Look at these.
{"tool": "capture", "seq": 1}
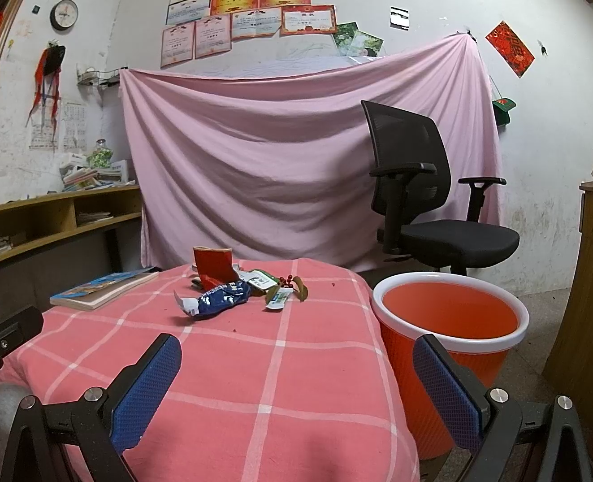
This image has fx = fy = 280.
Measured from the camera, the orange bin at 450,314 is 0.488 m away.
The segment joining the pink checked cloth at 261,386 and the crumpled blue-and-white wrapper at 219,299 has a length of 0.157 m.
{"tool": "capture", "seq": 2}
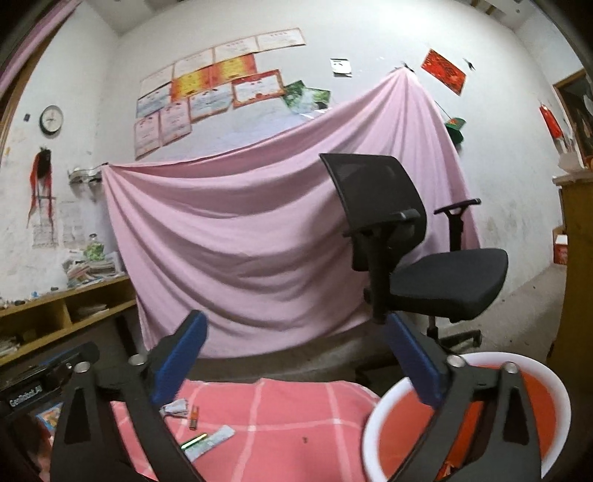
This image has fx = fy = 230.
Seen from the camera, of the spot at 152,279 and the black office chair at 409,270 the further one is the spot at 152,279.
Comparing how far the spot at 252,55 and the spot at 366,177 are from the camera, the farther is the spot at 252,55.
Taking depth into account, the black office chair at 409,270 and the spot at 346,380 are 0.612 m apart.
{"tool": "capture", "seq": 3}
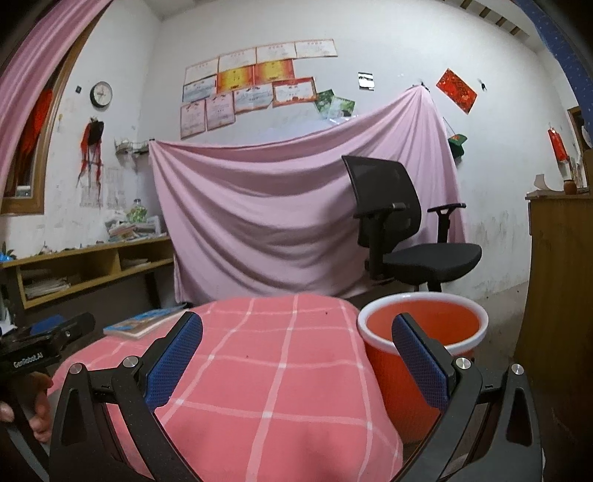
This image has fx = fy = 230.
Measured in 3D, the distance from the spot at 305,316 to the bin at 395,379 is 0.215 m.
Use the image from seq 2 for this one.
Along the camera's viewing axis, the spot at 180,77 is 1.000 m out.
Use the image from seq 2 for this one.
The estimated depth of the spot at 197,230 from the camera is 0.970 m.
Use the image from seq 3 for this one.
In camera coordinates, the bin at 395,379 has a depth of 0.320 m.
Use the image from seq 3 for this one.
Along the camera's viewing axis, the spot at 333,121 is 1.213 m out.
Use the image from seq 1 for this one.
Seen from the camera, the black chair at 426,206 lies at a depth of 1.114 m.
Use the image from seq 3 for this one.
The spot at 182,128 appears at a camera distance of 1.278 m.
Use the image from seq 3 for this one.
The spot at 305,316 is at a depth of 0.437 m.
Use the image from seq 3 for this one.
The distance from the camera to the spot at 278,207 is 1.231 m.
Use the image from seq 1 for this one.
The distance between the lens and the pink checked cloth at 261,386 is 0.202 m.
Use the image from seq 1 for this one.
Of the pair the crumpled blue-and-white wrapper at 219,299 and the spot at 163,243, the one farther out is the spot at 163,243.
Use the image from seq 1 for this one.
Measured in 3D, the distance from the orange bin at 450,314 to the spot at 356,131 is 0.939 m.
